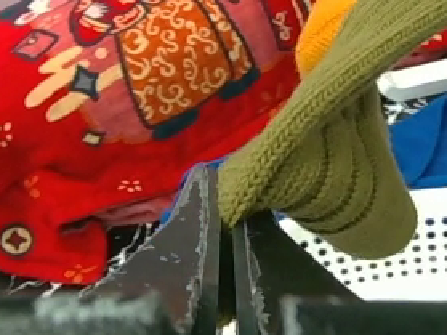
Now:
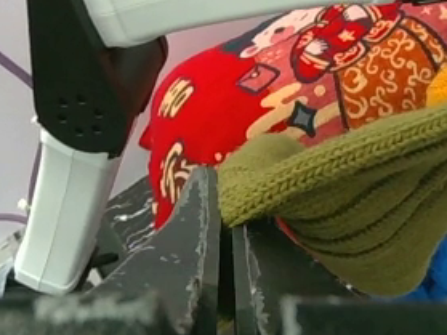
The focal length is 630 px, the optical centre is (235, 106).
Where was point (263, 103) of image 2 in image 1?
[42, 69]
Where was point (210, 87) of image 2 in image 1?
out of view
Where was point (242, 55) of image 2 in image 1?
[18, 22]
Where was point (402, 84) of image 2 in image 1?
[182, 43]
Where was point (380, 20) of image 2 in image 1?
out of view
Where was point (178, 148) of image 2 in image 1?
out of view
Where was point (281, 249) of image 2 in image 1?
on the gripper
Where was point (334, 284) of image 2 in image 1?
on the gripper
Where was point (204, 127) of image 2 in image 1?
out of view
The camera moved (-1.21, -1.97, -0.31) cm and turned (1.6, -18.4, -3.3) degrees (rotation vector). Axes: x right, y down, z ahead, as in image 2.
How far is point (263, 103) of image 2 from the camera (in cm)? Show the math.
Same point in image 1: (42, 69)
Lens distortion: small
With the camera's turn undone = (42, 69) rotated by (-1.6, 18.4, 3.3) degrees = (252, 83)
Parallax in y = 83 - 103 = -20 px
Pixels from centre = 83 - 106 = -23 px
Depth = (focal length × move down - pixels from centre × move ahead) / parallax = (630 × (-1.97) - (-23) × (-0.31)) / (-20) = (-1241.1 - 7.13) / (-20) = -1248.23 / (-20) = 62.4 cm
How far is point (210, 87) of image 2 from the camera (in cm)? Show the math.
Same point in image 1: out of view, so can't triangulate
Estimated depth ≈ 70.4 cm
